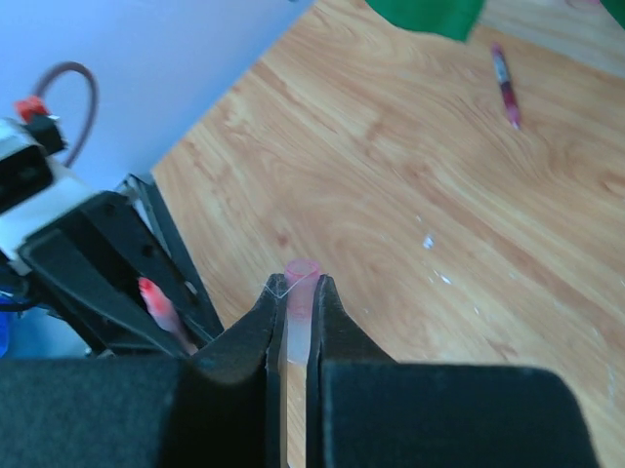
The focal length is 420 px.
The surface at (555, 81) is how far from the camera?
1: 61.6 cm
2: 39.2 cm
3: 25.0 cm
2: 39.2 cm
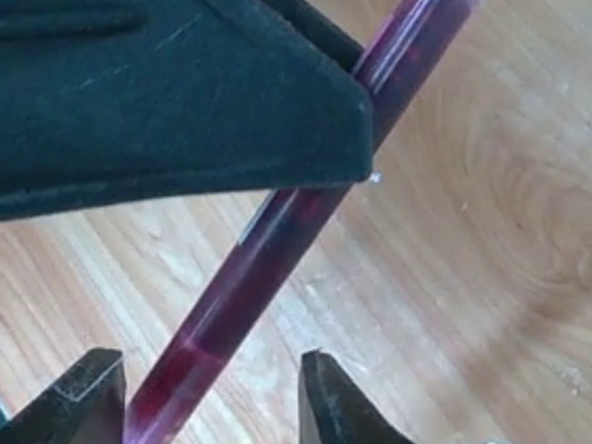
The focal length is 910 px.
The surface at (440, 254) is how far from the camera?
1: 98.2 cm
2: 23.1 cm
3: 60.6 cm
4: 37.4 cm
2: 23.1 cm
